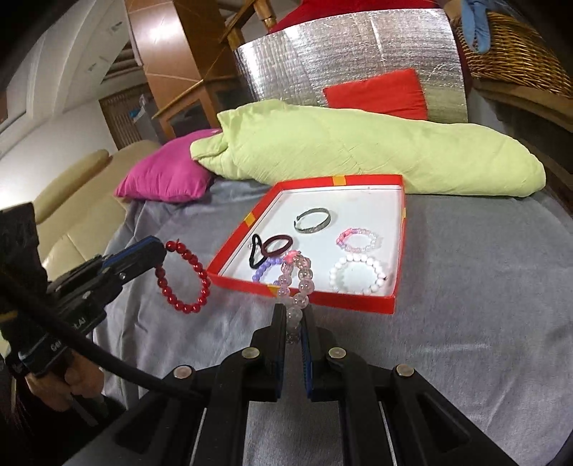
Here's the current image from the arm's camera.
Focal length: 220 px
point (147, 379)/point (336, 437) closer to camera = point (147, 379)
point (348, 147)/point (389, 303) closer to camera = point (389, 303)
point (395, 327)/point (271, 190) closer to camera = point (395, 327)
